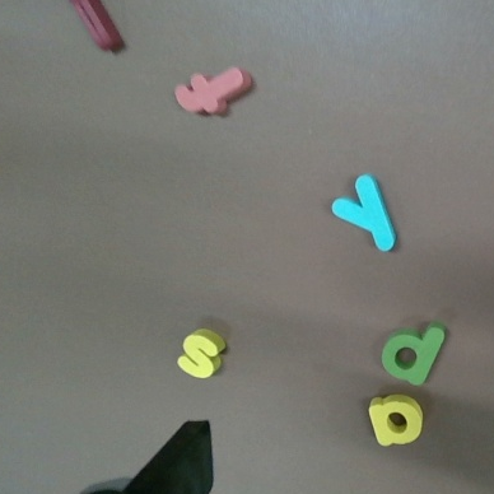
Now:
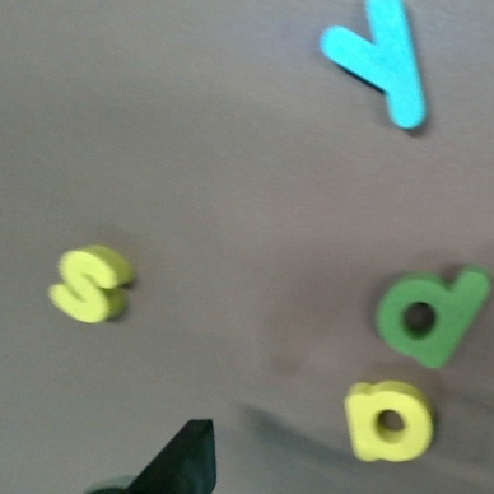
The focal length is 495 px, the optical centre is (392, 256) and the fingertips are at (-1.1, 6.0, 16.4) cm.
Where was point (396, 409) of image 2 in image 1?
[399, 412]
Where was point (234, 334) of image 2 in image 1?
[293, 375]
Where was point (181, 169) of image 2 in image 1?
[253, 280]
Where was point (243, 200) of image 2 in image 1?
[292, 296]
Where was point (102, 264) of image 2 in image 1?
[208, 340]
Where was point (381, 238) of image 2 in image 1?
[378, 311]
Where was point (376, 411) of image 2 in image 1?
[387, 414]
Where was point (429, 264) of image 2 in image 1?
[409, 323]
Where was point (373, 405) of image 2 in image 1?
[385, 411]
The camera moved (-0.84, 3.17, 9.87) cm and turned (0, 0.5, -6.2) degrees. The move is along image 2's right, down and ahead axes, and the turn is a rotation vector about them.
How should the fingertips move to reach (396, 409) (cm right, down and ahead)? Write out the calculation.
Same point in image 1: (399, 412)
Lens distortion: small
With the camera's turn undone = (399, 412) rotated by (0, -0.5, 6.2) degrees = (378, 412)
Parallax in x = 378 - 396 = -18 px
Pixels from centre = 378 - 392 = -14 px
Depth = (focal length · move right - pixels from centre · move ahead) / parallax = (495 · (-0.84) - (-14) · 9.87) / (-18) = (-415.8 - (-138.18)) / (-18) = -277.62 / (-18) = 15.4 cm
Right of the camera = (x - centre x) · depth / focal length = (396 - 392) · 15.4 / 495 = 0.1 cm
Down from the camera = (y - centre y) · depth / focal length = (409 - 256) · 15.4 / 495 = 4.8 cm
From the fingertips = (right, down, depth) - fingertips = (0.1, 4.8, 15.4) - (-1.1, 6.0, 16.4) = (1.2, -1.2, -1.0) cm
Between the fingers? maybe
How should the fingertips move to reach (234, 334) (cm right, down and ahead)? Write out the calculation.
Same point in image 1: (293, 375)
Lens distortion: small
With the camera's turn undone = (293, 375) rotated by (0, -0.5, 6.2) degrees = (276, 364)
Parallax in x = 276 - 234 = 42 px
Pixels from centre = 276 - 392 = -116 px
Depth = (focal length · move right - pixels from centre · move ahead) / parallax = (495 · (-0.84) - (-116) · 9.87) / 42 = (-415.8 - (-1144.92)) / 42 = 729.12 / 42 = 17.4 cm
Right of the camera = (x - centre x) · depth / focal length = (234 - 392) · 17.4 / 495 = -5.6 cm
Down from the camera = (y - centre y) · depth / focal length = (334 - 256) · 17.4 / 495 = 2.7 cm
From the fingertips = (right, down, depth) - fingertips = (-5.6, 2.7, 17.4) - (-1.1, 6.0, 16.4) = (-4.5, -3.3, 1.0) cm
Between the fingers? no
